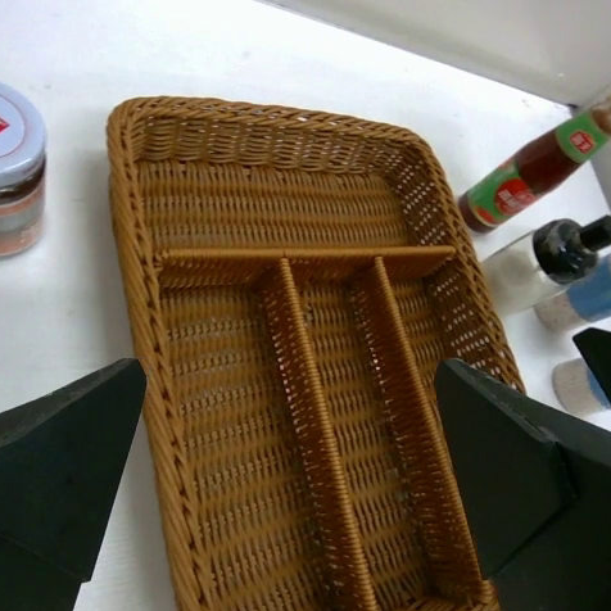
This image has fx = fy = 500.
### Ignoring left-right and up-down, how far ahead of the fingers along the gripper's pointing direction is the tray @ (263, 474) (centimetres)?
5.1

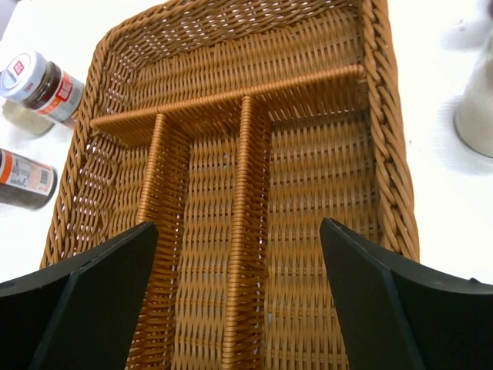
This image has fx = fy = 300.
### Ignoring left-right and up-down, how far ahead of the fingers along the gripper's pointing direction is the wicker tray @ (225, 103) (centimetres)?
12.9

